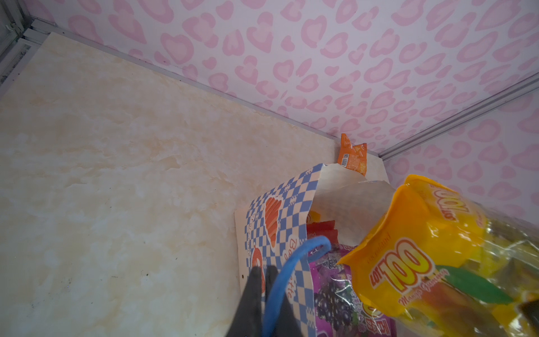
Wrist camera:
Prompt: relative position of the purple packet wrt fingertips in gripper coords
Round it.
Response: right by 12 cm, down by 21 cm and forward by 9 cm

